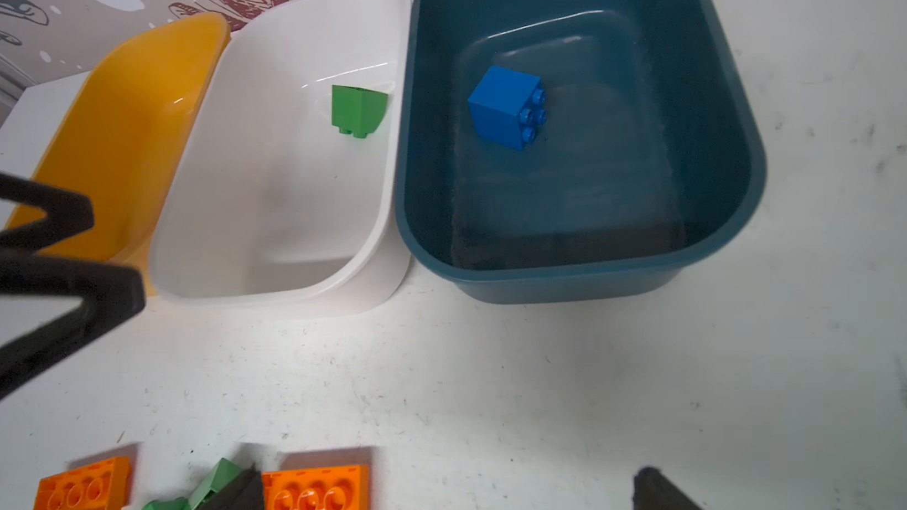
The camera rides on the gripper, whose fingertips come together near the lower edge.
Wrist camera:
The distance from the fingertips to the small blue lego is 21.8 cm.
The forward offset of the orange brick at pixel (x=83, y=494) from the gripper's fingertips along the tool axis is 9.7 cm.
Viewed through the wrist-mounted camera, the orange brick at pixel (x=83, y=494) is displaced vertically from the gripper's boresight by 14.3 cm down.
With respect to the gripper tips, the lateral displacement of the orange brick at pixel (x=83, y=494) is 23.8 cm left.
